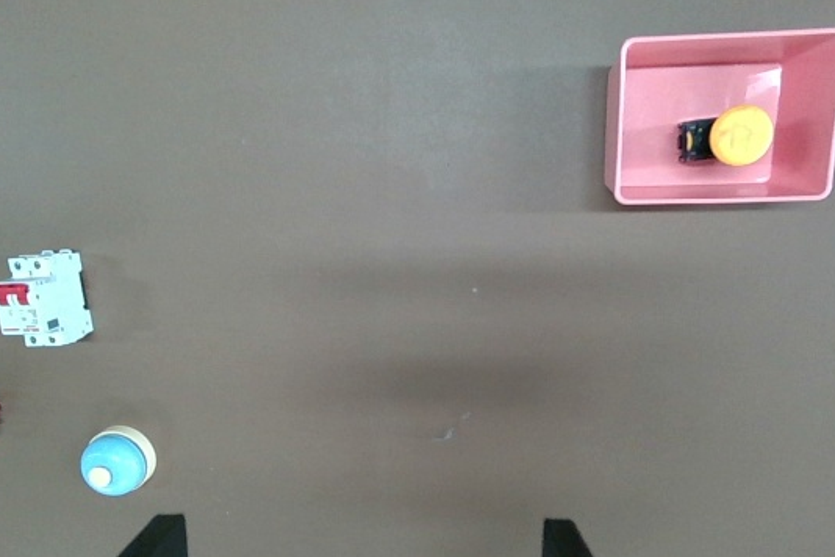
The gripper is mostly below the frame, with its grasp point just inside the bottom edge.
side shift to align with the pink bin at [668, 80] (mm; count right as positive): 213
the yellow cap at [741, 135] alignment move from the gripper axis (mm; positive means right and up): 231, 149
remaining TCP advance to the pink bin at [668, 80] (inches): 12.8
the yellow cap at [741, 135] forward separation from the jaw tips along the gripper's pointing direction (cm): 24.8
